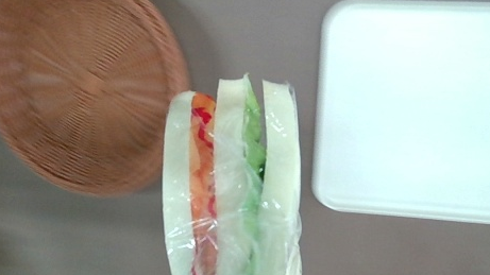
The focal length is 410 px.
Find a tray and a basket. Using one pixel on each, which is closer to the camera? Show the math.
Tray: pixel (466, 114), depth: about 50.6 cm
Basket: pixel (75, 69), depth: about 56.1 cm
Compare the depths: 50.6 < 56.1
Closer: tray
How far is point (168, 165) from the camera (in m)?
0.148
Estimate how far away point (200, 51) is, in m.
0.536
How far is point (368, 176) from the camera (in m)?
0.553
